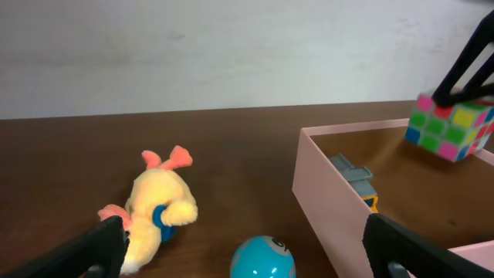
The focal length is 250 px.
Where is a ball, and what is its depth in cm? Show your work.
Location: (262, 259)
Endpoints: (233, 256), (292, 256)
Size in the image = 292 - 233 = 59 px
Real size ~ 5.2 cm
Depth = focal length * real size / size in the image = 250 * 5.2 / 59 = 22.0 cm
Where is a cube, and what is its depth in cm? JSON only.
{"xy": [451, 125], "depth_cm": 24.6}
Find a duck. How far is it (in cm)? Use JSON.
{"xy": [160, 208], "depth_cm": 26.6}
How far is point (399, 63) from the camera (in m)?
0.655
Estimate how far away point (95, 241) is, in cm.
7.6
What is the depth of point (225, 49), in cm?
56.7
